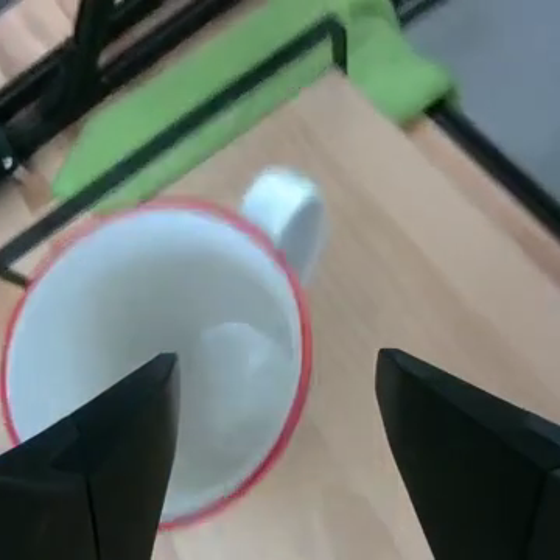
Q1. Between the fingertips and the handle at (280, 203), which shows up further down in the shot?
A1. the fingertips

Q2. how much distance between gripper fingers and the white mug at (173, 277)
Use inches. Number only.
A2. 2.2

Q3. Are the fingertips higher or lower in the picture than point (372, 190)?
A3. lower

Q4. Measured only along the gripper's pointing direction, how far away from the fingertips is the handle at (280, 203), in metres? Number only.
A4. 0.046

